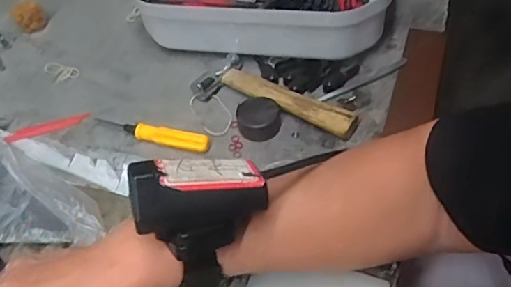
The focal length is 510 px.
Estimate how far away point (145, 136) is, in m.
0.457
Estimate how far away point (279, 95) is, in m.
0.466
